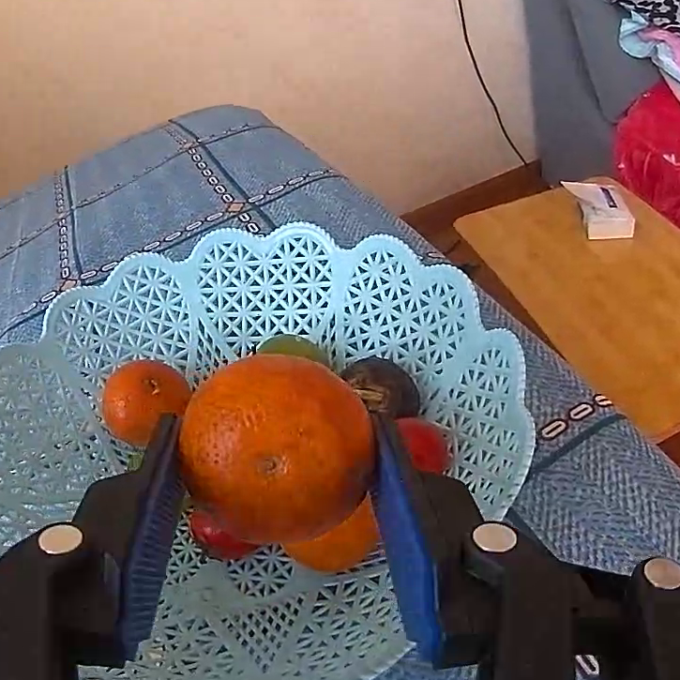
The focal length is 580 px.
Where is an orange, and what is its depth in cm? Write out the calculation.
Location: (276, 440)
Edge pixels: (179, 449), (372, 449)
Size in pixels = 372 - 179 = 193 px
True size: about 3.7 cm
Distance = focal length * true size / size in pixels = 580 * 3.7 / 193 = 11.1 cm
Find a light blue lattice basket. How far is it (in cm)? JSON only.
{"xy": [265, 634], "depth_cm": 16.2}
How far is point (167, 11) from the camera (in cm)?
107.6
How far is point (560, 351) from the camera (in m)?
0.772
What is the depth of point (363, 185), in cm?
142.3
